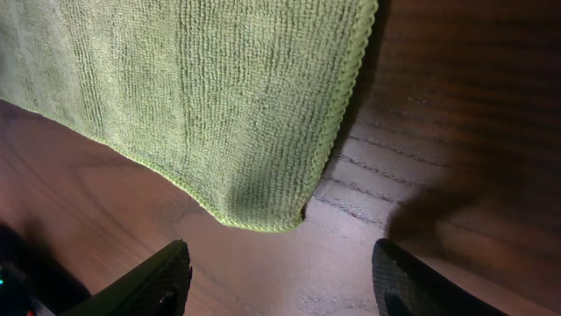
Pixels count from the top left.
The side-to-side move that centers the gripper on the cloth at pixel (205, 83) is 0.029 m to the left.
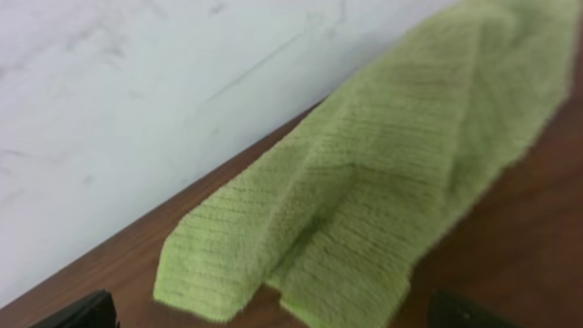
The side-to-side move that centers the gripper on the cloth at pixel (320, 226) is 0.027 m to the right.
